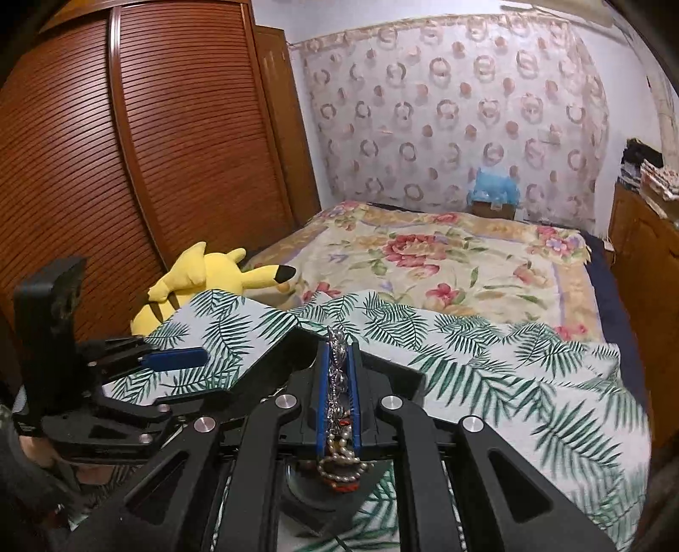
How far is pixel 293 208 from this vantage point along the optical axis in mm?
1379

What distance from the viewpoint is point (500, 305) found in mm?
653

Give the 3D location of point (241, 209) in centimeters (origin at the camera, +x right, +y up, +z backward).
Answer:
(-43.7, 34.6, -108.6)

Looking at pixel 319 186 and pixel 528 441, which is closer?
pixel 528 441

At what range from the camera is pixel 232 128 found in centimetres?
93.0

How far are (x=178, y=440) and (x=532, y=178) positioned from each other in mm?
2011

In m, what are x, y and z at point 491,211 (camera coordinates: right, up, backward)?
(0.983, 0.481, -1.428)

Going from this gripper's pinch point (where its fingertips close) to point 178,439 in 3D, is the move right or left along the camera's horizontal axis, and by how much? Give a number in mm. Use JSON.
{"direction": "left", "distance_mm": 47}

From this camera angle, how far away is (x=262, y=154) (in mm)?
1110

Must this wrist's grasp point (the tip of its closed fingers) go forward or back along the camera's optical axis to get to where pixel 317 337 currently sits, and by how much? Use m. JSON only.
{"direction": "forward", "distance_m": 0.091}

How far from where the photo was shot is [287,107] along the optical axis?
172.9 centimetres

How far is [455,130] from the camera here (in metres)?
1.44

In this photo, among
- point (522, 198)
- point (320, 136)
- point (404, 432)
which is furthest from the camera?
point (320, 136)

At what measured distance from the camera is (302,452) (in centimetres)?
6.5

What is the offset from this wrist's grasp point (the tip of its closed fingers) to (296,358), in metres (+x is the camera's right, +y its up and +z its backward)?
(-0.041, -0.031, -0.111)

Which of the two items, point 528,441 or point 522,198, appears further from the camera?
point 522,198

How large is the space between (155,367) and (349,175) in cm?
217.1

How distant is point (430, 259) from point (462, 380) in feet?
2.53

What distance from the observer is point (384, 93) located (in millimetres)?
1510

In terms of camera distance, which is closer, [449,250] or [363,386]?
[363,386]

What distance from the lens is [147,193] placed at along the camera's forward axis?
2.302 feet

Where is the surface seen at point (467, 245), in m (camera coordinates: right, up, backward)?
(0.520, 0.164, -0.951)

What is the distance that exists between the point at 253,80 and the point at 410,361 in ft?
4.44

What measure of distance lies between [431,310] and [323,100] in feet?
6.42

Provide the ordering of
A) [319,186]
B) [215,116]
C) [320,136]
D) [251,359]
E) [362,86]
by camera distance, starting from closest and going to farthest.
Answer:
1. [251,359]
2. [215,116]
3. [362,86]
4. [320,136]
5. [319,186]

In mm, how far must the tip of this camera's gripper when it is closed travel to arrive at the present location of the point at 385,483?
118

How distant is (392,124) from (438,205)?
71.2 cm
